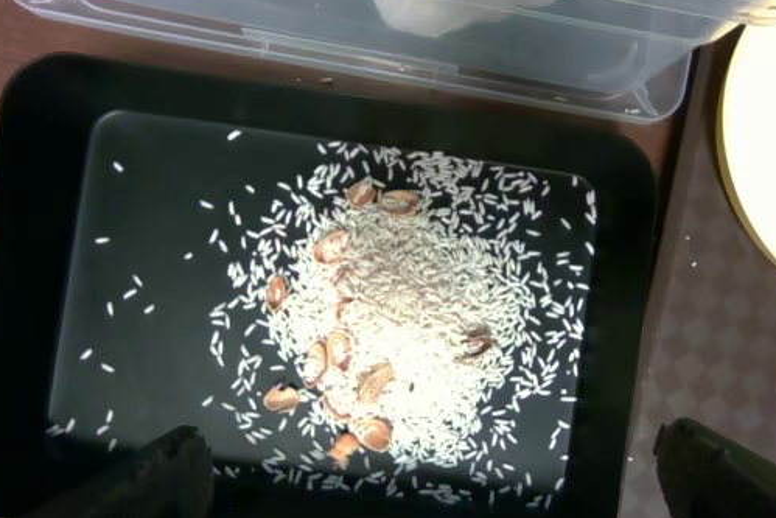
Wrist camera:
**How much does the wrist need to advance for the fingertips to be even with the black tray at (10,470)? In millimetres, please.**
84 mm.

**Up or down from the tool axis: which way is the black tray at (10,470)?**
Down.

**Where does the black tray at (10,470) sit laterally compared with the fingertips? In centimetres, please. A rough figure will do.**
Left by 18 cm.

